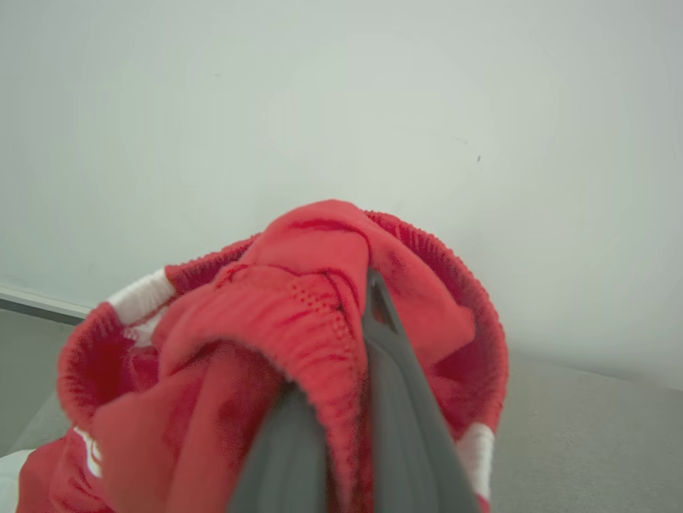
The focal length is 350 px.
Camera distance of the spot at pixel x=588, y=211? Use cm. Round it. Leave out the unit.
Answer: 52
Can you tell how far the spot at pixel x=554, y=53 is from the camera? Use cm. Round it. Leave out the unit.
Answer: 41
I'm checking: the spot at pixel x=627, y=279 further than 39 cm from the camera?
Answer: yes
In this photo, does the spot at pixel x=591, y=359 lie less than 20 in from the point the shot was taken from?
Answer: no
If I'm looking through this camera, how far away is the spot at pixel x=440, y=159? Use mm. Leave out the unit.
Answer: 484
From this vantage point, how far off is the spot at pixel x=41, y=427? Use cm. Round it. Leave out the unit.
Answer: 33
